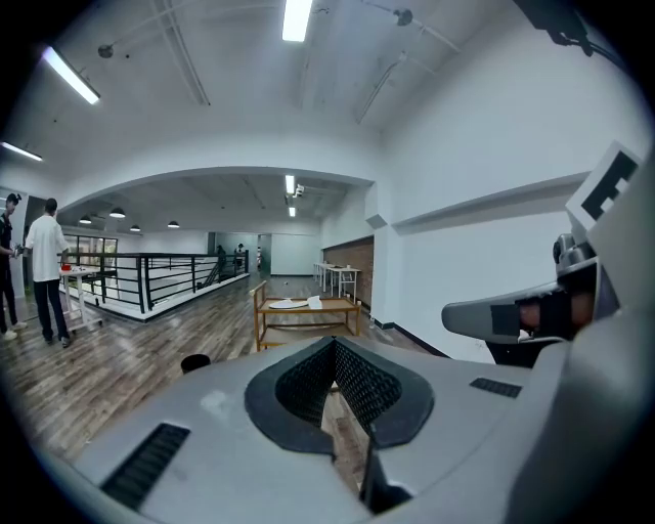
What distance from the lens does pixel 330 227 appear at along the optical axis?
5567 mm

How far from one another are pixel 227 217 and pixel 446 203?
20.806ft

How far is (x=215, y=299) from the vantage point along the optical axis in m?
2.934

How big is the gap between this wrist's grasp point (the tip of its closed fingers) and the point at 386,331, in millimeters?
2214

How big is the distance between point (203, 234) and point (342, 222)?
500.8 centimetres

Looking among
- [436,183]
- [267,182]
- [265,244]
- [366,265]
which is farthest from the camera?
[265,244]

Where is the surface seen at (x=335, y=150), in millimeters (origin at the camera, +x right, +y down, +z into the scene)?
(60, -1548, 1901)

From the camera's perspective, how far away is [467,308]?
101 millimetres

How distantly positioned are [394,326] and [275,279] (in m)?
5.041

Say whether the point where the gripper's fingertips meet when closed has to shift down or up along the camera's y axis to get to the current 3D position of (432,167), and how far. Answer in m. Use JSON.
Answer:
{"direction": "up", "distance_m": 1.027}

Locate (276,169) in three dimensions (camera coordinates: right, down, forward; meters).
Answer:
(-0.704, -1.200, 1.786)

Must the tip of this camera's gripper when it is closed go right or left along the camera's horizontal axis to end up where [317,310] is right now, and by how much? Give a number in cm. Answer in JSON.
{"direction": "left", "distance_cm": 8.8}

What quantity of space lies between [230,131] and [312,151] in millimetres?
1236

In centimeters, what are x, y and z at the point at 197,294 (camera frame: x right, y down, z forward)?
(-310.5, 76.7, 289.9)

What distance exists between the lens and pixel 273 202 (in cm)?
533.6

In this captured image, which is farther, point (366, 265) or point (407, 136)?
point (366, 265)

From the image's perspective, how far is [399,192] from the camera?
1.825m

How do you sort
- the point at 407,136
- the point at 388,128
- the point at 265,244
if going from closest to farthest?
the point at 407,136 → the point at 388,128 → the point at 265,244

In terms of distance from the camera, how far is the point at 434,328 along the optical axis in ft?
4.589

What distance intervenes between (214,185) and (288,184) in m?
2.583

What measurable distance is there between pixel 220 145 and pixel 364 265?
125.41 inches

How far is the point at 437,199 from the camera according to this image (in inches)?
50.47

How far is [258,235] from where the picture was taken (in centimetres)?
558.2

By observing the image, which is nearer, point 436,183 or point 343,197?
point 436,183

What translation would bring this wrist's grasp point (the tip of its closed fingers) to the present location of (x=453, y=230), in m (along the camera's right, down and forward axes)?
(1.179, -0.349, 1.143)

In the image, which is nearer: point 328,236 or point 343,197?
point 343,197

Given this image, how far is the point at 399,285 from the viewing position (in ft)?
6.694
